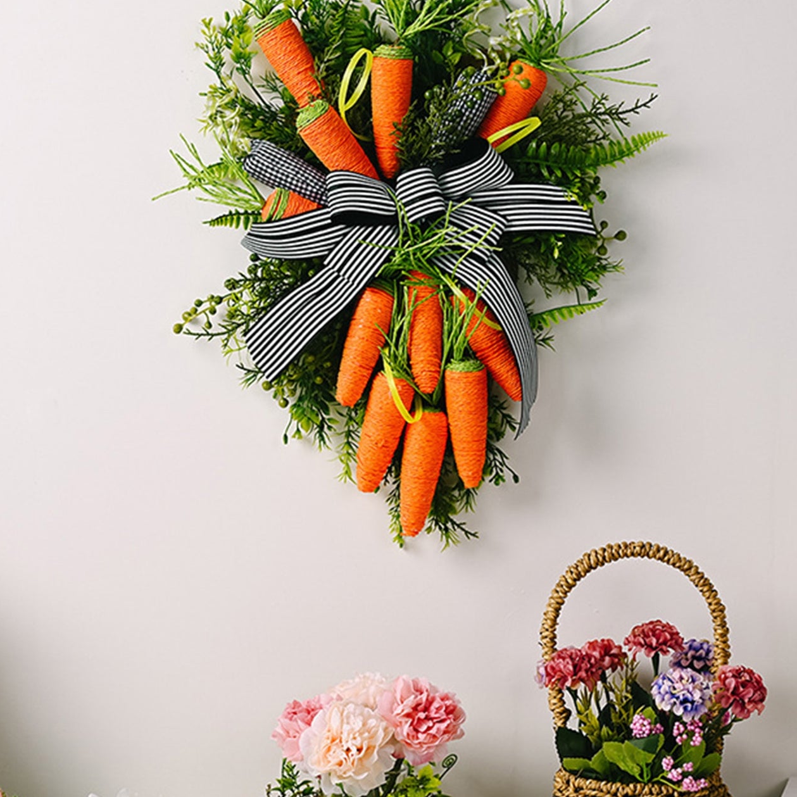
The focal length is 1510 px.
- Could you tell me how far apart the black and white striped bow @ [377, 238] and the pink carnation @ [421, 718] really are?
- approx. 34.3 cm
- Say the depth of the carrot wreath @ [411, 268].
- approx. 110.1 cm
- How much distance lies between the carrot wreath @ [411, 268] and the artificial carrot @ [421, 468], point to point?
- approx. 14.6 cm
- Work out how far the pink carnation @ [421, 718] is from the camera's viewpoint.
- approx. 105.6 cm
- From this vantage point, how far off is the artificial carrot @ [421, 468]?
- approx. 109.0 cm
